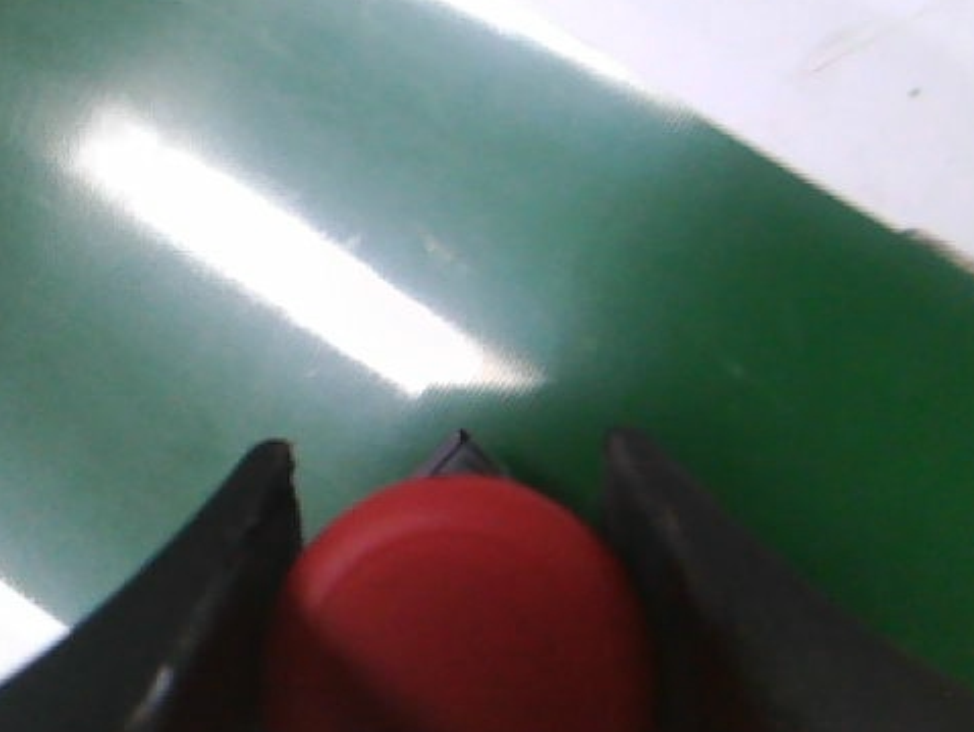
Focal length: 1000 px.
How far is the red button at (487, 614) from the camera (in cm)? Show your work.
Physical size ~ 3.4 cm
Edges: (278, 614), (640, 614)
Size in pixels = 640 - 278 = 362 px
Distance = focal length * physical size / size in pixels = 1000 * 3.4 / 362 = 9.4 cm
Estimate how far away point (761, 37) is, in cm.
27.8
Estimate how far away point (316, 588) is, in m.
0.090
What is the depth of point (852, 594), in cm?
18.6
